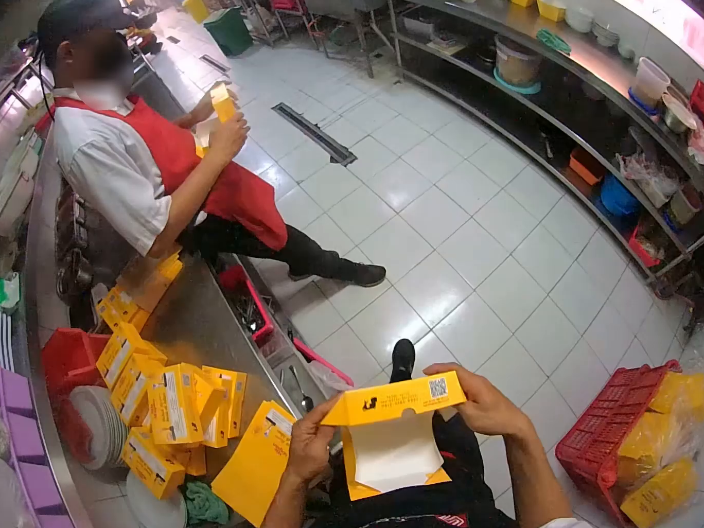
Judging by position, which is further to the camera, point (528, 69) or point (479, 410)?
point (528, 69)

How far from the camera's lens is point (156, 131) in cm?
66.0

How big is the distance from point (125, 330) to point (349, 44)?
2.55 meters

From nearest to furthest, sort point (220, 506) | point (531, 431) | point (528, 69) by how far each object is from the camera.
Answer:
point (531, 431) < point (220, 506) < point (528, 69)

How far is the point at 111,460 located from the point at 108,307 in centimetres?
47.5

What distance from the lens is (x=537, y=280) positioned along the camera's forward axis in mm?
1404

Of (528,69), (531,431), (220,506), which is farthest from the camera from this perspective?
(528,69)

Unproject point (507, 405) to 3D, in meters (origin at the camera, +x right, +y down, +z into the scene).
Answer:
(0.210, 0.182, 0.351)

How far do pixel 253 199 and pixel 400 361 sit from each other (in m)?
0.95

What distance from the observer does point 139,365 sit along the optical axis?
578mm

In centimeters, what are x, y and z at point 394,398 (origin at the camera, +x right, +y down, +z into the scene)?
(5.7, 17.2, 38.1)

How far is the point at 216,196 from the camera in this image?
0.78 meters

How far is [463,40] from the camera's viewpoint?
1669 mm

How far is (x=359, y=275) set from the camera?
1614mm

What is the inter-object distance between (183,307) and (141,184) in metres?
0.38

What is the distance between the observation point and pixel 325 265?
1.67m

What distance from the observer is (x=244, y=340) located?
2.385ft

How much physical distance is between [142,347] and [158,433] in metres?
0.25

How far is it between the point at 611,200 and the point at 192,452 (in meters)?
2.19

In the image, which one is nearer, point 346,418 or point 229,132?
point 346,418

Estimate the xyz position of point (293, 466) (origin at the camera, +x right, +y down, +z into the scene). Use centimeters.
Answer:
(-7.6, 27.9, 36.7)

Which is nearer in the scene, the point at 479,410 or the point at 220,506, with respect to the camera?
the point at 479,410

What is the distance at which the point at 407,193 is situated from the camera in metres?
1.73
